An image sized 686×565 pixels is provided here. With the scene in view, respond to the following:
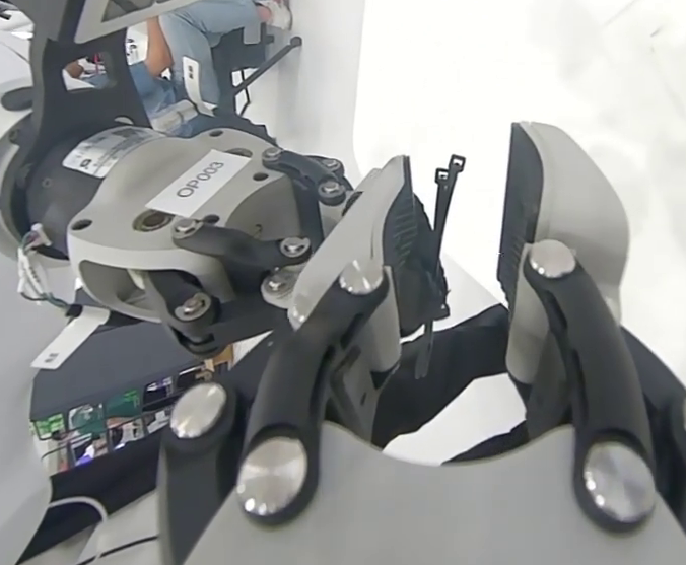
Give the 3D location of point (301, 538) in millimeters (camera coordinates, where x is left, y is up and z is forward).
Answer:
(3, -29, 67)

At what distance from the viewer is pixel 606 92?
214 millimetres

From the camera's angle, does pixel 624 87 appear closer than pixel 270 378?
No

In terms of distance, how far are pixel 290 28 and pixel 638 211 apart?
7.657 ft

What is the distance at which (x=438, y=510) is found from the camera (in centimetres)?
6.5

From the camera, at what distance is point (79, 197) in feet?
0.621

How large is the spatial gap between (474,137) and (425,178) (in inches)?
3.00

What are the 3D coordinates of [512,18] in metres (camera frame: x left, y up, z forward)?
(-0.112, 0.175, 0.256)

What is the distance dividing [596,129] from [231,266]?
0.209 m

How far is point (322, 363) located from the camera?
82 mm

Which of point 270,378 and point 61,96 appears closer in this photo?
point 270,378

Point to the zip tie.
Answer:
(440, 208)

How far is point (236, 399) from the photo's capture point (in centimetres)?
8.3

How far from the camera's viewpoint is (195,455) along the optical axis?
0.078 meters

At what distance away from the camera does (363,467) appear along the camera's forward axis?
7.0 centimetres

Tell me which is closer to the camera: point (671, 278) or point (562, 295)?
point (562, 295)

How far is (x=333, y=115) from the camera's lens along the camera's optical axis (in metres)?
1.983

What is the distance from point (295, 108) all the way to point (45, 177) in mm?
2310
